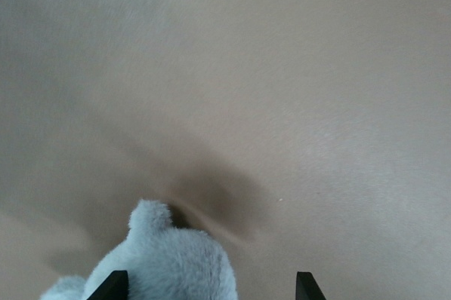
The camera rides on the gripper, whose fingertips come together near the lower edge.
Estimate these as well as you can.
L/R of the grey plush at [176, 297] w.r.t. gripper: left
